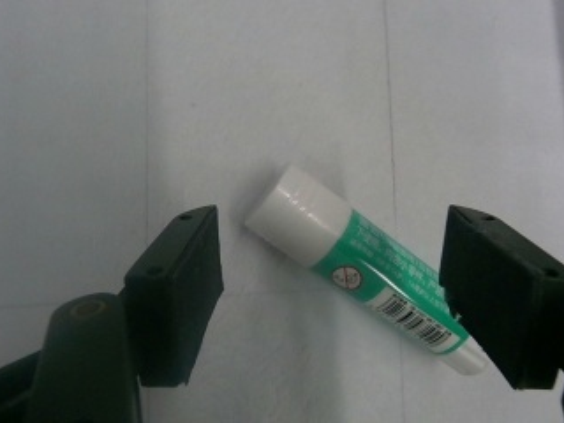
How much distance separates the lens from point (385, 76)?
15.2 cm

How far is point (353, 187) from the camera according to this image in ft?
0.482

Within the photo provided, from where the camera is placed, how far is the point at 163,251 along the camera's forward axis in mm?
76

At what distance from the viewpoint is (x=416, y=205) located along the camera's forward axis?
0.152 metres

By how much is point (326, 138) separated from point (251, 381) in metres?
0.093

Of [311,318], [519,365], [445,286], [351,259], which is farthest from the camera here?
[311,318]

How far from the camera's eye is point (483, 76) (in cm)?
16.2

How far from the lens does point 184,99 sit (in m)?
0.136

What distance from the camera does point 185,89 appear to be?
0.446ft

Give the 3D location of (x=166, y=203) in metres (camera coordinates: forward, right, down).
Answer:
(0.133, -0.039, -0.003)

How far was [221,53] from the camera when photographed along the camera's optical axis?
0.456 ft

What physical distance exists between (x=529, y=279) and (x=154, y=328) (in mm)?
67

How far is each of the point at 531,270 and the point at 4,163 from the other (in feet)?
0.481

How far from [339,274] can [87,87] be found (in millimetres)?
104

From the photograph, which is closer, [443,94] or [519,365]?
[519,365]

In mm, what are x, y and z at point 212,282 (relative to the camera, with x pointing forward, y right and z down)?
(93, -17, 17)

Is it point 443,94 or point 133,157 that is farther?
point 443,94

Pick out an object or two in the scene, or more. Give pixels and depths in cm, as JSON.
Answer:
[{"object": "green-and-white tube", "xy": [369, 265], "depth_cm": 11.9}]
